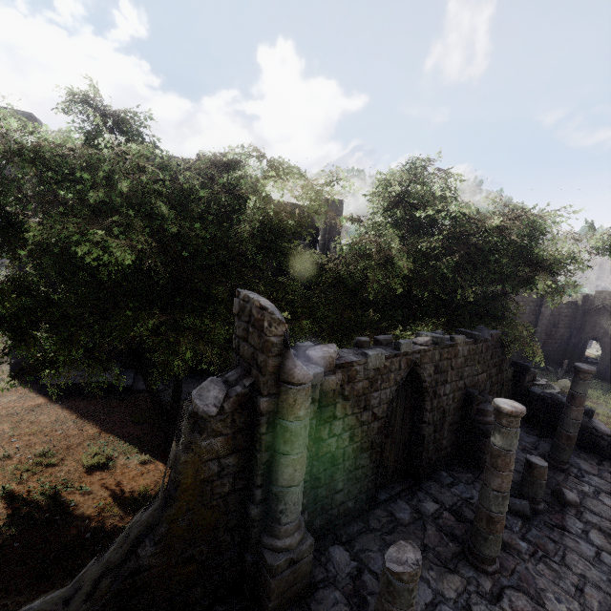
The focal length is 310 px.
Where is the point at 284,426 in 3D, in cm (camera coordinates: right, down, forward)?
(-37, 210, 532)

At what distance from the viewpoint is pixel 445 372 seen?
9.80 meters

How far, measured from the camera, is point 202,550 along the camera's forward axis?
5375 millimetres

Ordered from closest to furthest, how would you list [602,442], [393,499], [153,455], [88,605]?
[88,605] < [393,499] < [153,455] < [602,442]

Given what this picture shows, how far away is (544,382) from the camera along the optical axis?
2547cm

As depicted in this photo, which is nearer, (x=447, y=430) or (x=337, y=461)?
(x=337, y=461)

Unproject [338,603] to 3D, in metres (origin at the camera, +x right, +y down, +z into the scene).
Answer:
(0.66, 5.99, 6.13)

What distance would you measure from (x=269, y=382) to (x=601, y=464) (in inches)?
587

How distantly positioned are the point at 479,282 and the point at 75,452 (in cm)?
1634

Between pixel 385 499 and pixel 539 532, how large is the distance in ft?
13.8

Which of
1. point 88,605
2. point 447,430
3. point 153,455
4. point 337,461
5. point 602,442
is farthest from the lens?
point 602,442

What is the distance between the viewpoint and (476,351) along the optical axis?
36.2 feet

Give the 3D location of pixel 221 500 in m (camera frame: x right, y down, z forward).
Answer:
(-1.50, 3.47, 5.44)

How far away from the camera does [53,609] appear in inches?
179

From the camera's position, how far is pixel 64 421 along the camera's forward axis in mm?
12547

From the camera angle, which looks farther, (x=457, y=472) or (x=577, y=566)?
(x=457, y=472)

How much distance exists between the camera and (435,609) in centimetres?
619

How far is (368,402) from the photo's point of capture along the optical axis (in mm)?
7539

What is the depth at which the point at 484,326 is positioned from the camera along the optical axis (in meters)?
12.3

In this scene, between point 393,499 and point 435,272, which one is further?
point 435,272

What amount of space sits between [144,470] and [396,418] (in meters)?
8.77

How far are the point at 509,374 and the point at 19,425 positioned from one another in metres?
20.3

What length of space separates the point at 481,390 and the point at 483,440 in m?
1.90
